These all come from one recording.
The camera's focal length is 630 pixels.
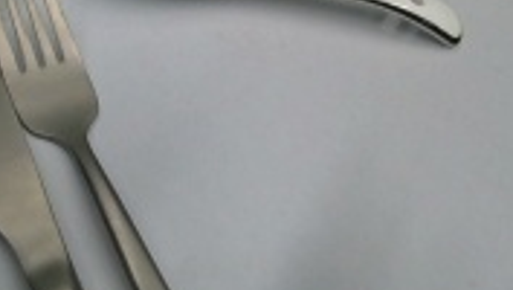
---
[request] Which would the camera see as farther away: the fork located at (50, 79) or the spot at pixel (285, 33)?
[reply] the spot at pixel (285, 33)
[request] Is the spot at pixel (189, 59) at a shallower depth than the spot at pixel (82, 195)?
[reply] no
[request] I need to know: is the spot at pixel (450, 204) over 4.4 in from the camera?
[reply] yes
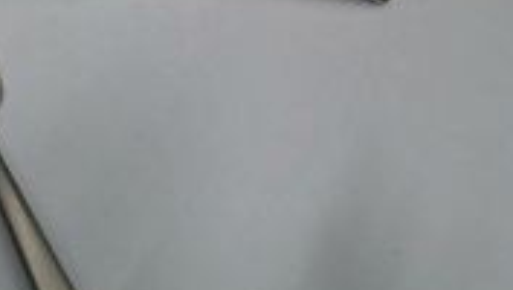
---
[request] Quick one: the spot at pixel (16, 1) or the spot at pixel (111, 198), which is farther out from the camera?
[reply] the spot at pixel (16, 1)
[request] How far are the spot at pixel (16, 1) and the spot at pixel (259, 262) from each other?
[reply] 4.2 in
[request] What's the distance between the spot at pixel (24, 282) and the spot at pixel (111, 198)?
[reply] 1.1 in
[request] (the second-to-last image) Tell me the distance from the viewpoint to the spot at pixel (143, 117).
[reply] 7.1 in
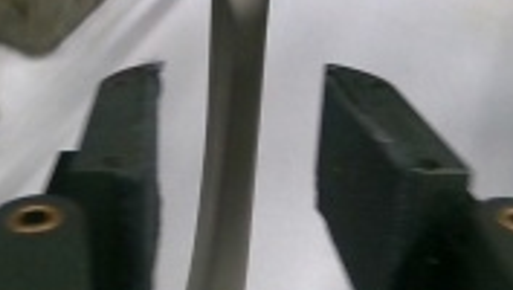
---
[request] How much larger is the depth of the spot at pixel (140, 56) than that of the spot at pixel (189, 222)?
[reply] 2.0 in
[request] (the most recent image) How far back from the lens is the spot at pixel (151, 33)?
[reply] 11.4 in
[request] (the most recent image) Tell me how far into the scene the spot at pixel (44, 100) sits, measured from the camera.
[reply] 10.0 in
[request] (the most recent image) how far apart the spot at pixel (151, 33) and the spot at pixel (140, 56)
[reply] 0.7 in
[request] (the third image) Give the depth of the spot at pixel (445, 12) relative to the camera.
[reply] 12.9 in
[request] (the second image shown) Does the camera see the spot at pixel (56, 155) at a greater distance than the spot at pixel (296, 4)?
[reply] no
